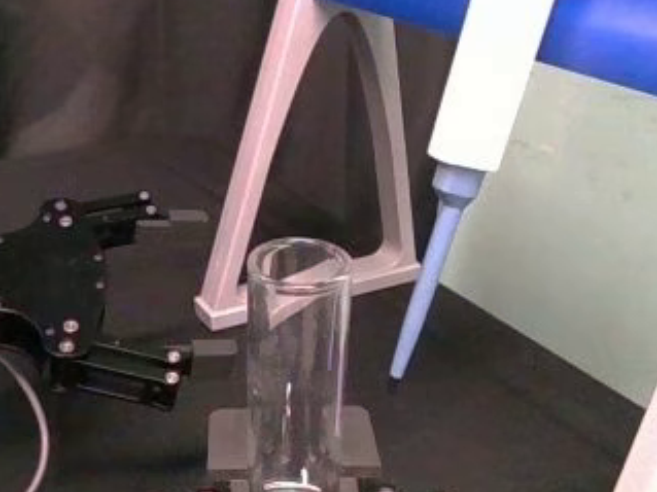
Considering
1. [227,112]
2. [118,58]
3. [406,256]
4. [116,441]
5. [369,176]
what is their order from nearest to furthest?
1. [116,441]
2. [406,256]
3. [118,58]
4. [227,112]
5. [369,176]

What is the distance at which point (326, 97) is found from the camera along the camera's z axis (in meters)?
0.885

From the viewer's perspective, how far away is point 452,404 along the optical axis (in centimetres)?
46.7

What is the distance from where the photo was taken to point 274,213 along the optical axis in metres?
0.668

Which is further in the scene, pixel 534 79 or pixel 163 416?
pixel 534 79

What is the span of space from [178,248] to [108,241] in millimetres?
226

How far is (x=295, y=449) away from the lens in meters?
0.141

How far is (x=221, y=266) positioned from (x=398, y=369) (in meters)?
0.170

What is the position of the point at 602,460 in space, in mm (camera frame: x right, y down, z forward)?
(136, 107, 437)

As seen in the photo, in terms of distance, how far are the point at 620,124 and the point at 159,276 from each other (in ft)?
1.533

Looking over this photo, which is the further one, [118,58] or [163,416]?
[118,58]

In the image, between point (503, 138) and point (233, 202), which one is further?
point (233, 202)

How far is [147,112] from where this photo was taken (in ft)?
2.647

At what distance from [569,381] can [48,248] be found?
0.310 meters

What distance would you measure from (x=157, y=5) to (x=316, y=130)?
232mm

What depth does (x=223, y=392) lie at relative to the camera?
0.452 m

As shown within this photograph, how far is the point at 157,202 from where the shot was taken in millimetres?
671

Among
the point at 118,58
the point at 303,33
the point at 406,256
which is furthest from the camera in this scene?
the point at 118,58

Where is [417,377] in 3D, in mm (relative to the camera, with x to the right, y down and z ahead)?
(50, 75, 486)

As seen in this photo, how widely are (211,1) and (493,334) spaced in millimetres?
441

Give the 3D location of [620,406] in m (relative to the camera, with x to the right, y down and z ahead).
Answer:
(0.159, 0.087, 0.478)

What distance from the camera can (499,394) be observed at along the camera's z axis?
478 millimetres

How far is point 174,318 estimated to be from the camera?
51.4 cm
